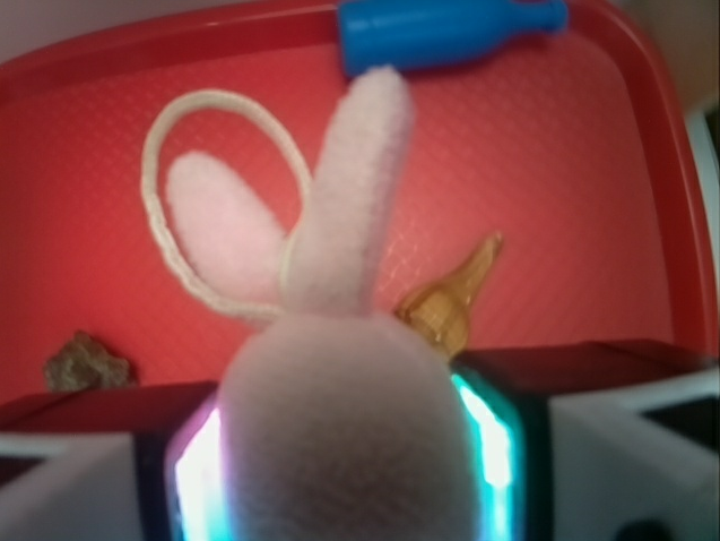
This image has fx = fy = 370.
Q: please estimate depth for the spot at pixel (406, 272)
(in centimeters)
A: approximately 17.7 cm
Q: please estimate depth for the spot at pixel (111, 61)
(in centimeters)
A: approximately 17.9 cm
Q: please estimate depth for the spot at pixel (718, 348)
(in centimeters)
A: approximately 15.5 cm
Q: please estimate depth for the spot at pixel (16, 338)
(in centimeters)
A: approximately 17.0 cm
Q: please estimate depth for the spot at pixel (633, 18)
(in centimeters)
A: approximately 17.2 cm
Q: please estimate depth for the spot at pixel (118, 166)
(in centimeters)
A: approximately 18.0 cm
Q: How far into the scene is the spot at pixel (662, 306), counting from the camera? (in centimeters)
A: approximately 17.6 cm
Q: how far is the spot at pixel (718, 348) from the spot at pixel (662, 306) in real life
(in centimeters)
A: approximately 3.0 cm
